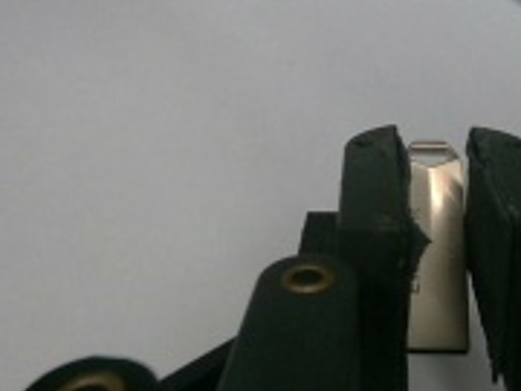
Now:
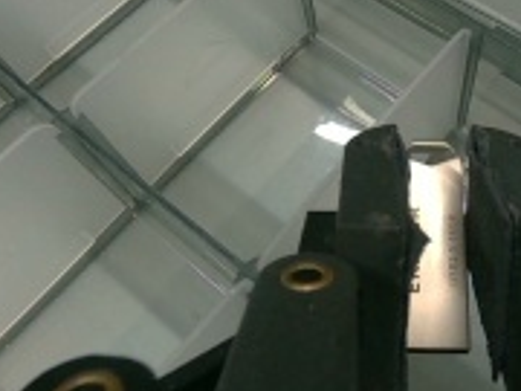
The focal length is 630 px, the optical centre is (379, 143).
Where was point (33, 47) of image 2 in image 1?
out of view
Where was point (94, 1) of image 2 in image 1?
out of view
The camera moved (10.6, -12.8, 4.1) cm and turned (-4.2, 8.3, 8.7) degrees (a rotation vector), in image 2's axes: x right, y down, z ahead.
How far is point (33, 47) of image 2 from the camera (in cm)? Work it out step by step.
Match in image 1: out of view, so can't triangulate
Depth: about 16.1 cm
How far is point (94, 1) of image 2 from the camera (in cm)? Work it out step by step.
Match in image 1: out of view, so can't triangulate
Depth: about 16.9 cm
